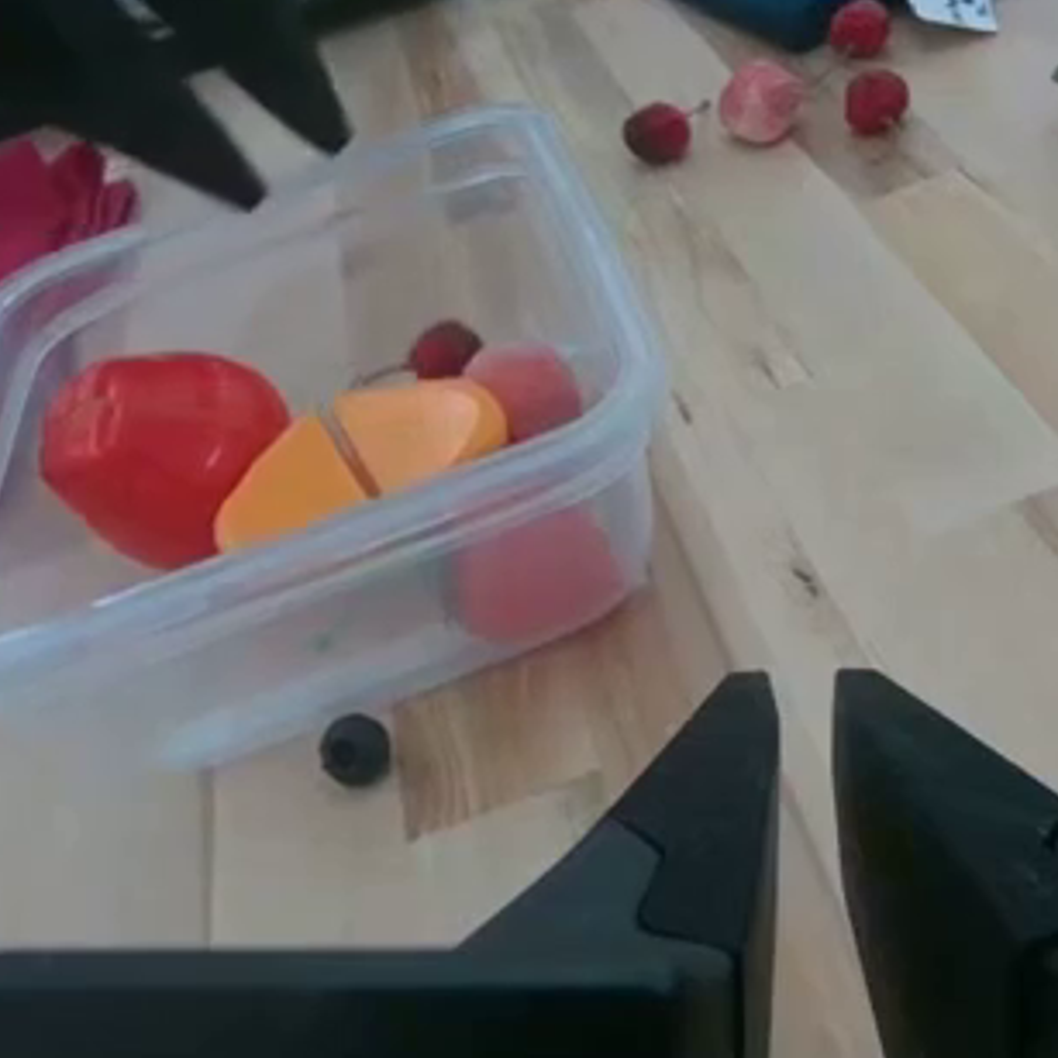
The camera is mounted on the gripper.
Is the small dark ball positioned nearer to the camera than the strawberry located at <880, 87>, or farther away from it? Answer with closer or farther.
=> closer
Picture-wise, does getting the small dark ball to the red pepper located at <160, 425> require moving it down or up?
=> up
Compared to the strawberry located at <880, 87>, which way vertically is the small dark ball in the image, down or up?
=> down
